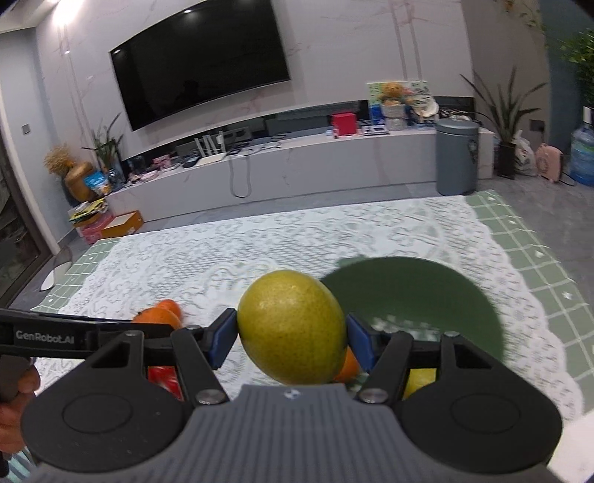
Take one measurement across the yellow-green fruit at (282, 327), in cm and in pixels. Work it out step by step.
True size ~ 5.1 cm
Endpoints: (238, 330), (345, 324)
Apparent size = sqrt((345 - 238)**2 + (330 - 324)**2) = 107 px
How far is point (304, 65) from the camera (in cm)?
143.8
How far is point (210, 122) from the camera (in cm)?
171.8
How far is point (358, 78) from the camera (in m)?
1.447
